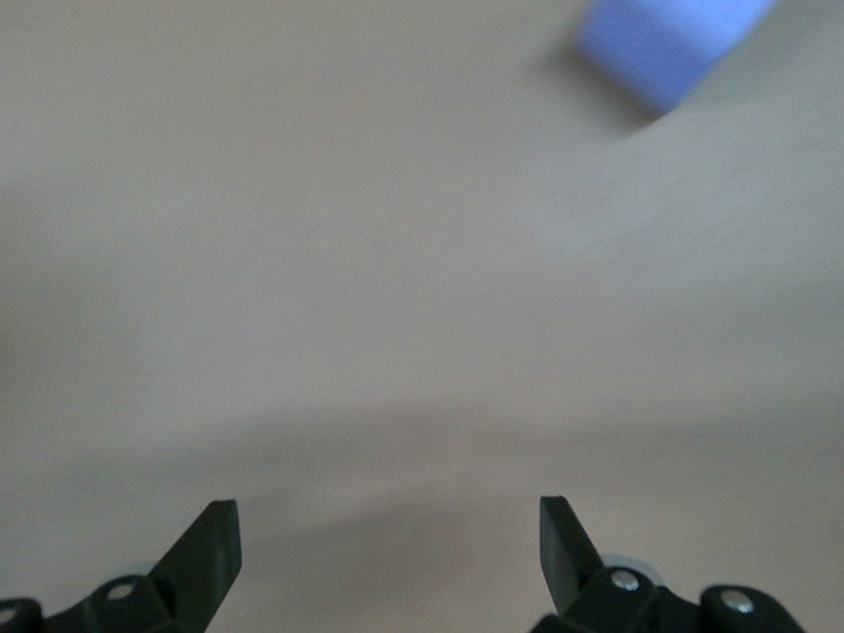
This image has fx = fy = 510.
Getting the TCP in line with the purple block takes 11.2 centimeters to the right and 17.0 centimeters up.
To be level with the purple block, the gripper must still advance 7.5 centimeters.
